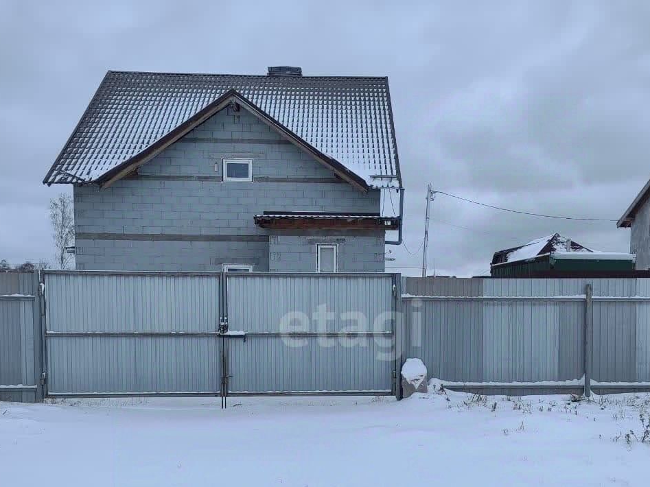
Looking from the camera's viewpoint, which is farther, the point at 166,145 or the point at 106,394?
the point at 166,145

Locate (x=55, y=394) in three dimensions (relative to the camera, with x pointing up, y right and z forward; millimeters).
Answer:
(-2283, -4065, 7016)

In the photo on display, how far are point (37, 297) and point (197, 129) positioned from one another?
713cm

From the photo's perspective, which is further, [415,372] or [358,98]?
[358,98]

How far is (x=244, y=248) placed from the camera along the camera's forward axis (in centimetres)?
1269

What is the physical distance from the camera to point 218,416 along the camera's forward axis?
6.28 m

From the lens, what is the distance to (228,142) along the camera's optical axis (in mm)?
12856

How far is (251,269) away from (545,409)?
8.41 m

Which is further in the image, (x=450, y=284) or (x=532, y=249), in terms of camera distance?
(x=532, y=249)

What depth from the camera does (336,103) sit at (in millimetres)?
15151

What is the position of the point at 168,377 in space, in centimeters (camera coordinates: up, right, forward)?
(-205, -238, 697)

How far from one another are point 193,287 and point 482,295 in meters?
4.44

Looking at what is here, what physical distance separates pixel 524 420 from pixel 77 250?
1181 centimetres

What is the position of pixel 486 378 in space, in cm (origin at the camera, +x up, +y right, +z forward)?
(-210, 252, 681)

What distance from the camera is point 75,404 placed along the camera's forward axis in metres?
6.99

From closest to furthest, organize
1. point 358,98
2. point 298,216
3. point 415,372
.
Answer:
point 415,372, point 298,216, point 358,98

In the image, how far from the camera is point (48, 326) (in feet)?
22.8

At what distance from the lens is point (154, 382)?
6.97m

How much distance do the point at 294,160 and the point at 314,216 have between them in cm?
219

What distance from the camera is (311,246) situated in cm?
1182

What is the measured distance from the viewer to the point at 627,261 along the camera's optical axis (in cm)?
1267

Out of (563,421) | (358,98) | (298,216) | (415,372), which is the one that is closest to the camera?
(563,421)

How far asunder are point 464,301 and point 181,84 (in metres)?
13.5
